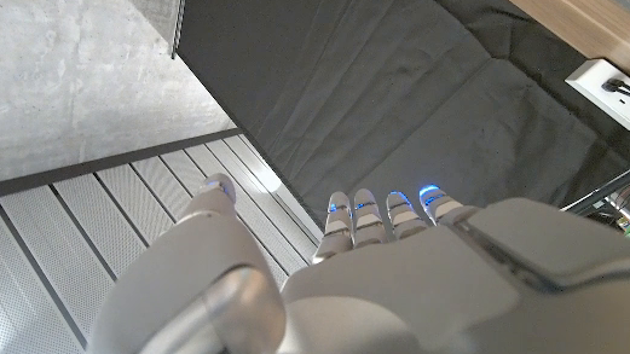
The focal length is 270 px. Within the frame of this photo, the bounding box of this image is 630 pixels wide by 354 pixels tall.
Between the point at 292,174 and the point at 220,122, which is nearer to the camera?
the point at 292,174

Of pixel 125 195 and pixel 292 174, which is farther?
pixel 125 195

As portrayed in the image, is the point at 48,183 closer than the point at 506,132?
No

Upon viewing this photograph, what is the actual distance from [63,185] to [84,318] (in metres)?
0.663

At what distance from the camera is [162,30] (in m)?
1.288

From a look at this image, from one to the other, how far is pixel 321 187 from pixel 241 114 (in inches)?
19.44

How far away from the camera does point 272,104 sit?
1.098m

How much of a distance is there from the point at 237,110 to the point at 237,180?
3.047 ft

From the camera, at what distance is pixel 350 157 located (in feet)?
3.251

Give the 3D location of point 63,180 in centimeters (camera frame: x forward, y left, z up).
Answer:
(130.7, 131.5, -1.8)

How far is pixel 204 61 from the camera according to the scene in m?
1.265

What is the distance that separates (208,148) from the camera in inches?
82.90

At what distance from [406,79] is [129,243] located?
4.777 feet

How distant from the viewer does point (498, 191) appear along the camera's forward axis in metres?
0.792

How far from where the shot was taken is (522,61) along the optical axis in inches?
26.92

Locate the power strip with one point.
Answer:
[624,93]

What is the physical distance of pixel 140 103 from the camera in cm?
147.5

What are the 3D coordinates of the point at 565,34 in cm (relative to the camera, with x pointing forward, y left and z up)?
(54.0, -46.9, 24.7)
